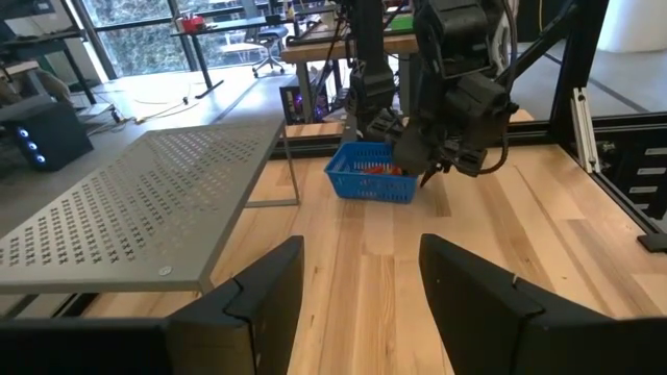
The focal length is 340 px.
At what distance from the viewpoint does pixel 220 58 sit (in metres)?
4.556

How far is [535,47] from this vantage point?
567 mm

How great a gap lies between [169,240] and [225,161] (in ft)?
0.465

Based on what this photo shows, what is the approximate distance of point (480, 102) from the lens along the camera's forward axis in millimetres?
382

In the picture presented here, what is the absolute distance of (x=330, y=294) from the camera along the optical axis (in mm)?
411

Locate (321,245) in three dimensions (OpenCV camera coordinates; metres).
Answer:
(-0.020, 0.079, 0.490)

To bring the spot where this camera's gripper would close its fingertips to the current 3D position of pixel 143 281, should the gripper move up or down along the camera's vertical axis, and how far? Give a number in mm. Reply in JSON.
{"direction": "down", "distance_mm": 49}

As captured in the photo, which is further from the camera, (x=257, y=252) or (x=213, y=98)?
(x=213, y=98)

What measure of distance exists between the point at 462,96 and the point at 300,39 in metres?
1.916

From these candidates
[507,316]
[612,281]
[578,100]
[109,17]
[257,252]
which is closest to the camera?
[507,316]

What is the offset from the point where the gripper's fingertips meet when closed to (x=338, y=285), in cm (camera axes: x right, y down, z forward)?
(-0.7, 10.0, 31.2)

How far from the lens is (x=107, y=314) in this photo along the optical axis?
1.399 feet

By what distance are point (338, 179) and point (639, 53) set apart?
4625 mm

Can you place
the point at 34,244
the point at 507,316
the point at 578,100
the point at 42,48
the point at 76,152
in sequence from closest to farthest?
the point at 507,316
the point at 34,244
the point at 578,100
the point at 76,152
the point at 42,48

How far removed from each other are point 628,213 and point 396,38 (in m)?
1.496

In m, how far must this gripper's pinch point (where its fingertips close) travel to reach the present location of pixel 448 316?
0.033

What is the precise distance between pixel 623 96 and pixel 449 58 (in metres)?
3.283

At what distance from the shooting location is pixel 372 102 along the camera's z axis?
628 millimetres

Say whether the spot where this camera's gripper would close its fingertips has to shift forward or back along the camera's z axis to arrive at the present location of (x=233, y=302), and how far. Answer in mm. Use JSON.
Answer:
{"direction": "back", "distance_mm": 47}

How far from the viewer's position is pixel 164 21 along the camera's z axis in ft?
14.338

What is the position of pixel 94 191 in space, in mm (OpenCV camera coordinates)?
(-277, 0, 383)

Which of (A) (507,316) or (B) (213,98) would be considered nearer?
(A) (507,316)

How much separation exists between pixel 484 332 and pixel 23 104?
4159mm

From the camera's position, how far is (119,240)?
0.970 ft

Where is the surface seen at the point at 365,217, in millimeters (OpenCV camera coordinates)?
(47, 42, 533)

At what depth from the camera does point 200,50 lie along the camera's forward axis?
433.9cm

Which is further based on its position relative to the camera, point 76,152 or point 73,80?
point 73,80
